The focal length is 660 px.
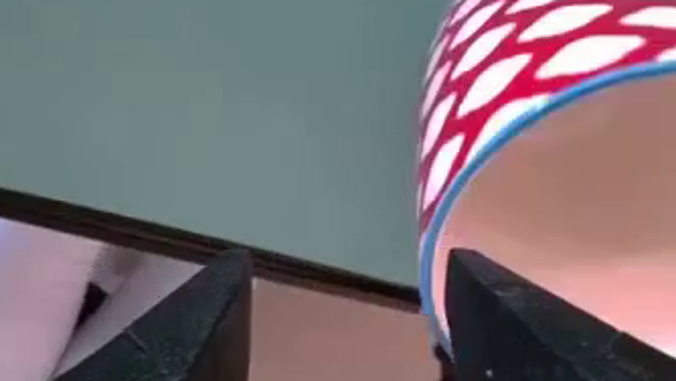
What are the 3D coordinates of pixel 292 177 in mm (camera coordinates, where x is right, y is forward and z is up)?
(-17, 244, 5)

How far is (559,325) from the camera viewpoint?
80mm

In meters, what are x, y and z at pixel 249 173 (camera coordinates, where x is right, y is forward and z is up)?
(-0.033, 0.244, 0.007)

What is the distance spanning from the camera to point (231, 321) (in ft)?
0.267

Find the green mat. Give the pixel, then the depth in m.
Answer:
(164, 35), 0.215 m

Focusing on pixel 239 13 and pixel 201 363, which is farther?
pixel 239 13

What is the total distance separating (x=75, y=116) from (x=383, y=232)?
0.124 m

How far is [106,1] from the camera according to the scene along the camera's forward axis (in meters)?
0.209

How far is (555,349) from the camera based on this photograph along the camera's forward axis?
0.074m

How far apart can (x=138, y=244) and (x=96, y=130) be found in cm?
5.2

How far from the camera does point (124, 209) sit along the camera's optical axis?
0.843ft

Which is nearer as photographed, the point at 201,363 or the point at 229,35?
the point at 201,363

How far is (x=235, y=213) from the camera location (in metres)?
0.255

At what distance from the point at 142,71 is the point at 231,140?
39 mm

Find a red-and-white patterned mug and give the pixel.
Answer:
(610, 116)

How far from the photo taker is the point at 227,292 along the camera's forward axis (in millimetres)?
86

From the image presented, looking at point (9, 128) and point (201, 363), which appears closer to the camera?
point (201, 363)

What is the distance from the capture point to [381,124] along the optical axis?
0.230m

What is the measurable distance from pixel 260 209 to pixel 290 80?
0.057m
